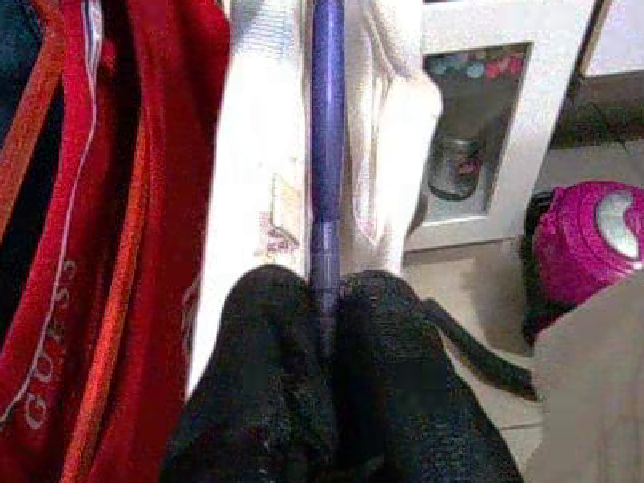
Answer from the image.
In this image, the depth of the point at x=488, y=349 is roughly 37.9 inches.
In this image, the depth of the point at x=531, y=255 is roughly 40.9 inches.
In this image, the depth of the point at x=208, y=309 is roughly 4.0 inches.
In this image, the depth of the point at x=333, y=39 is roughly 4.6 inches.
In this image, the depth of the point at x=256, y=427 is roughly 2.4 inches.
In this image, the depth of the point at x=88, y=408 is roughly 6.8 inches.
